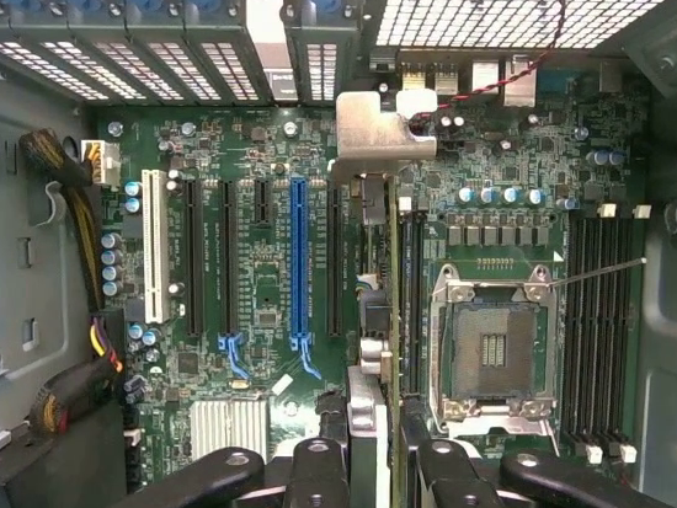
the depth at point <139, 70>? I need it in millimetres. about 216 mm
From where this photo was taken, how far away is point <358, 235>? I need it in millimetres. about 283 mm
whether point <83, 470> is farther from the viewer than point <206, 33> yep
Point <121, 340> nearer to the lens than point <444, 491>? nope
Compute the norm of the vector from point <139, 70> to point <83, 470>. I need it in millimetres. about 187 mm
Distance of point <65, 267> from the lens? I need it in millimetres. about 255 mm
